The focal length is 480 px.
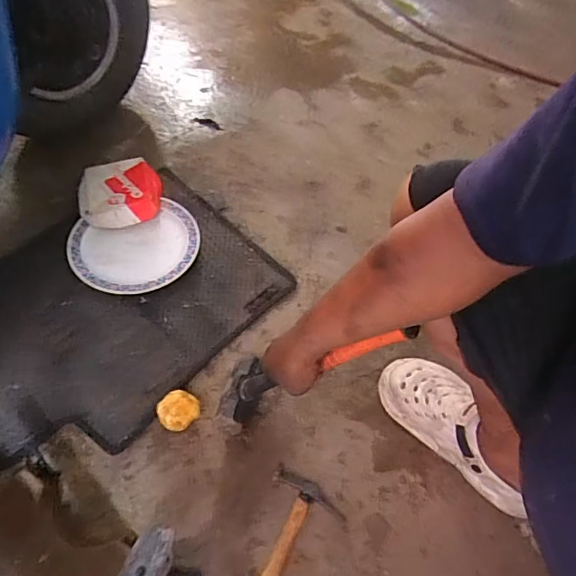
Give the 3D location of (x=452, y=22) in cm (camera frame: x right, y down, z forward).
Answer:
(54.8, -88.6, 161.4)

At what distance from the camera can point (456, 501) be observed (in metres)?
0.752

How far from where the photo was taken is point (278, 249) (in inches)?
39.23

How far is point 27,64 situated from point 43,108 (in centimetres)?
10.7

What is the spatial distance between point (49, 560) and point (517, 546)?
0.652 m

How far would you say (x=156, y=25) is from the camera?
4.634 ft

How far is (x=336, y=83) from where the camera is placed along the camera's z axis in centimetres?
132.7

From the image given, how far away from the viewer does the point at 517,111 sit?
4.281 ft

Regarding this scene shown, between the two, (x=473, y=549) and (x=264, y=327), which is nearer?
(x=473, y=549)

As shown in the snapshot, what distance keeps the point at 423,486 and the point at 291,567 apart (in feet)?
0.776

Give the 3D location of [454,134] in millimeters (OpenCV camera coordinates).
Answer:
(430, -397, 1246)

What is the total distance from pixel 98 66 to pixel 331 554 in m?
1.054

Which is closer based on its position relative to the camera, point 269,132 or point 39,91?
point 39,91

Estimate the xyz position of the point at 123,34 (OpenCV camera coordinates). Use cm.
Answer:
(-36.8, -56.8, 108.5)

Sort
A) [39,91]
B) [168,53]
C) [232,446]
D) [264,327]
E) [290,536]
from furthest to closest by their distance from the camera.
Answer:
[168,53] → [39,91] → [264,327] → [232,446] → [290,536]

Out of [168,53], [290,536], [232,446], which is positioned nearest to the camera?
[290,536]

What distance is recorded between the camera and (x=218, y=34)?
1405mm

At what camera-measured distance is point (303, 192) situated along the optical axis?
3.576 feet

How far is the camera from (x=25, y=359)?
82.9 centimetres

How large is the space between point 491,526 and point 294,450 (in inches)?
12.56

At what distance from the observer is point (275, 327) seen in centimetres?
89.8

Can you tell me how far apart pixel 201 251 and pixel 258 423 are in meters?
0.365

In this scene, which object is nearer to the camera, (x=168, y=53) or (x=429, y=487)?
(x=429, y=487)
